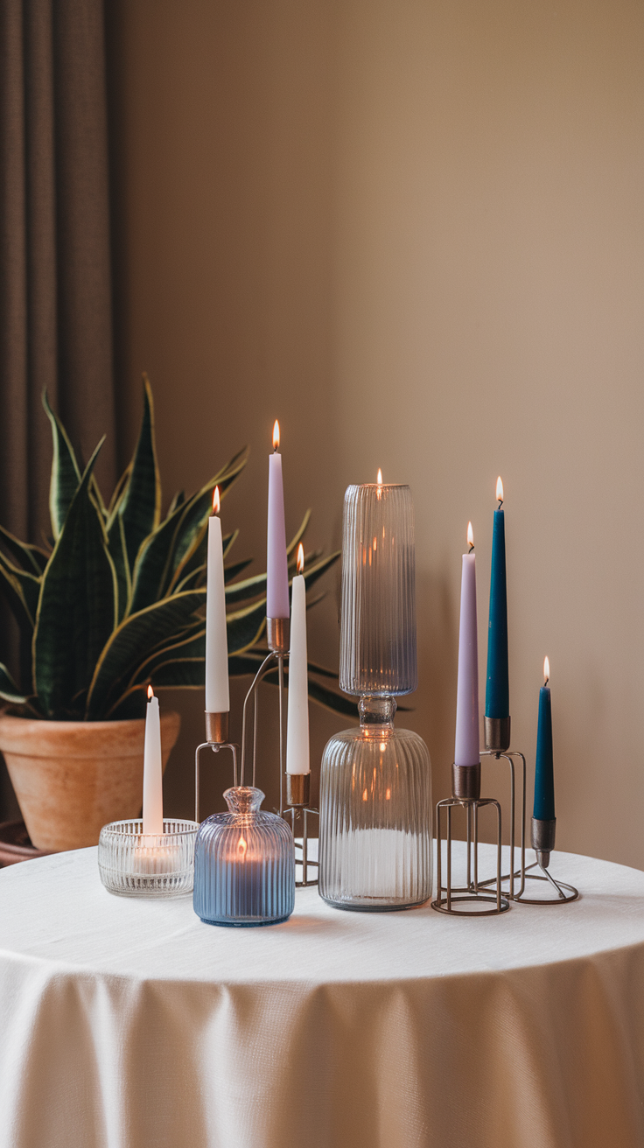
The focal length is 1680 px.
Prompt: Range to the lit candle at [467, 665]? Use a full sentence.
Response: From the viewpoint of this photo, the lit candle at [467, 665] is 1.43 m away.

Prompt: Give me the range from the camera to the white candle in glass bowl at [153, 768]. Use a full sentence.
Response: Relative to the camera, the white candle in glass bowl at [153, 768] sits at a depth of 1.54 m.

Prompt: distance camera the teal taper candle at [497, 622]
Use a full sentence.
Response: The teal taper candle at [497, 622] lies at roughly 1.44 m from the camera.

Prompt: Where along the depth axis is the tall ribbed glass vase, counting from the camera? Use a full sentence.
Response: From the viewpoint of this photo, the tall ribbed glass vase is 1.48 m away.

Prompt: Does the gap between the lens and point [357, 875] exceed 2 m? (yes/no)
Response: No

